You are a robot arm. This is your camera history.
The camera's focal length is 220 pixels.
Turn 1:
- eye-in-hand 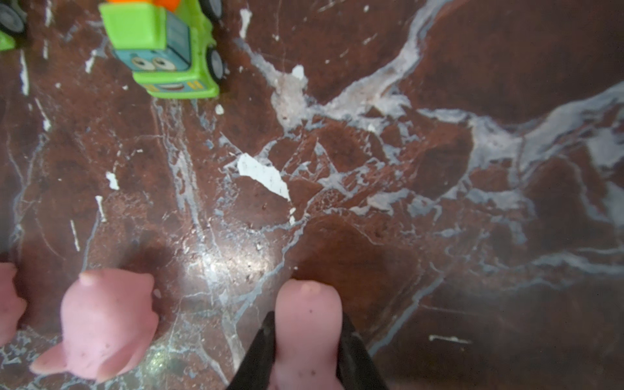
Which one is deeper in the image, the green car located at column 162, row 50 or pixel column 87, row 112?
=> pixel column 87, row 112
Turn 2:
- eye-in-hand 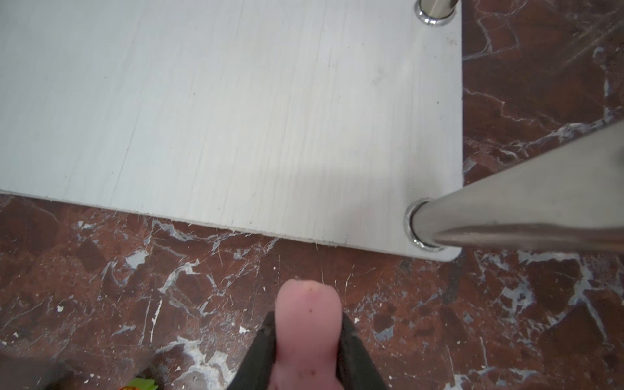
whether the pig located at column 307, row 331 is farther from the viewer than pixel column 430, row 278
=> No
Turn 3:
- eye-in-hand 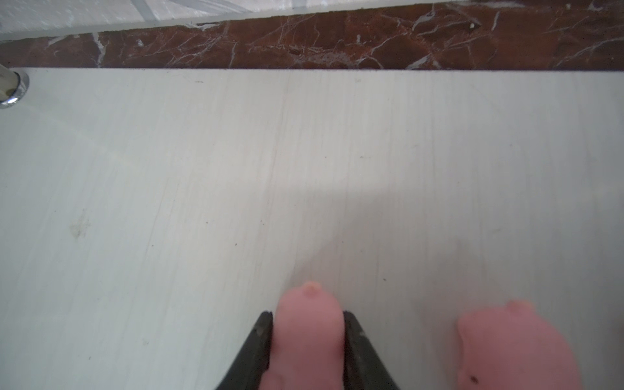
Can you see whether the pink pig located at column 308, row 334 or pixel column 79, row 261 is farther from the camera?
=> pixel column 79, row 261
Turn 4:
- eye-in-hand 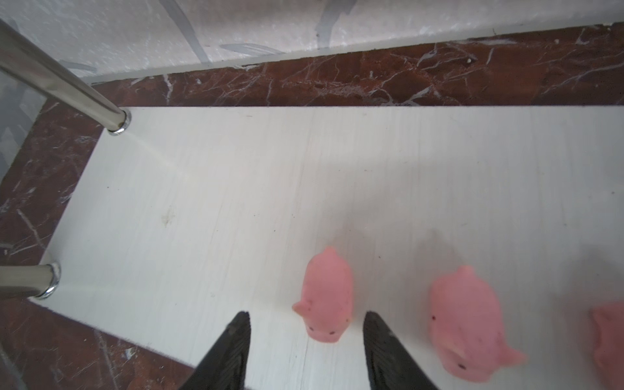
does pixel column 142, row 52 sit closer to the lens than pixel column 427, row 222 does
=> No
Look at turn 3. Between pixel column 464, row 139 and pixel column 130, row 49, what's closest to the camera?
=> pixel column 464, row 139
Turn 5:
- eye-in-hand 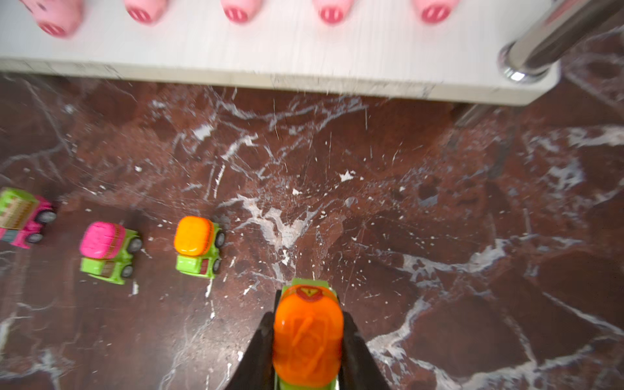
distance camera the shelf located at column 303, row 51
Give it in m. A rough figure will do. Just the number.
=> 0.17
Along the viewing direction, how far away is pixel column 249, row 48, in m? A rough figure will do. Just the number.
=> 0.17
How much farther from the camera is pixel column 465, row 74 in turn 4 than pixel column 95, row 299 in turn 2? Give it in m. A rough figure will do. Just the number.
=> 0.04
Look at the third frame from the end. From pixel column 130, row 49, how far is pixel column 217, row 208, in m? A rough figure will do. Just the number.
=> 0.27
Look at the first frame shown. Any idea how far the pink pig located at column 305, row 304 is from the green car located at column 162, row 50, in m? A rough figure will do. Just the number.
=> 0.09
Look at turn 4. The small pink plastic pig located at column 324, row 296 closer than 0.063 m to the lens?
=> No
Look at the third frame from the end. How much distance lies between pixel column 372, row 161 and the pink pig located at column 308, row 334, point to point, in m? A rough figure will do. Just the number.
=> 0.08
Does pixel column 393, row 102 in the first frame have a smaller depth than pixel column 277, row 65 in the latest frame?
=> Yes
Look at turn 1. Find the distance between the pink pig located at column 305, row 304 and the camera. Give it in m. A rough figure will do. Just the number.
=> 0.08
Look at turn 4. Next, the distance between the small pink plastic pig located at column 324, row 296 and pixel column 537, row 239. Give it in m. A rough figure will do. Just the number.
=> 0.13
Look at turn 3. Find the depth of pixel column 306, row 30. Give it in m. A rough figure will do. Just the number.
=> 0.23
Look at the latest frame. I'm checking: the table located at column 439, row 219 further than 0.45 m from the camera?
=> No
